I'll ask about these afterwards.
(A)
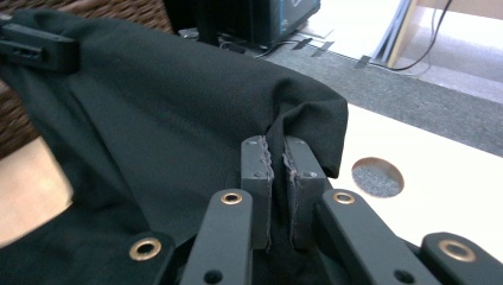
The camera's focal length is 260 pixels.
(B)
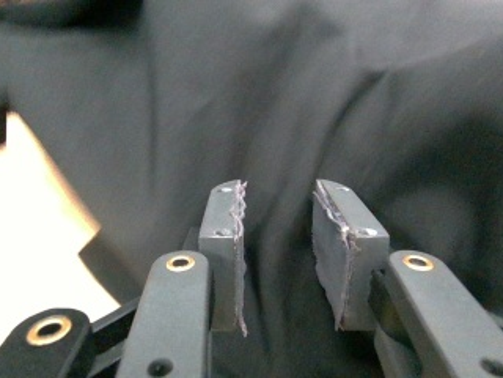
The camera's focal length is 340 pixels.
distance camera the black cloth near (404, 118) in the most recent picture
~117 mm.
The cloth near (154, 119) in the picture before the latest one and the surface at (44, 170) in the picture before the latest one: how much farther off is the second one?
~152 mm.
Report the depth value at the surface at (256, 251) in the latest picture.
~110 mm.
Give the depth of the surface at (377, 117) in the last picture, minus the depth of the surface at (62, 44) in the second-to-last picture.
-49 mm.
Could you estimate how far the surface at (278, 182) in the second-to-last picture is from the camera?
~93 mm.
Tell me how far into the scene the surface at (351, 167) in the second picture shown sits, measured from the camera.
~117 mm.
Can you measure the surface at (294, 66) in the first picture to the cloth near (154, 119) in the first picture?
~1445 mm.
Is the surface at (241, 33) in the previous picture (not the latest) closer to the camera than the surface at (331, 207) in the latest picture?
No.
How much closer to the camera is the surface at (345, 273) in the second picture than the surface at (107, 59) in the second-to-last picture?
86 mm.
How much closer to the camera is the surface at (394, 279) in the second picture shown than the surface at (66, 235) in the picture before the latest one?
164 mm.
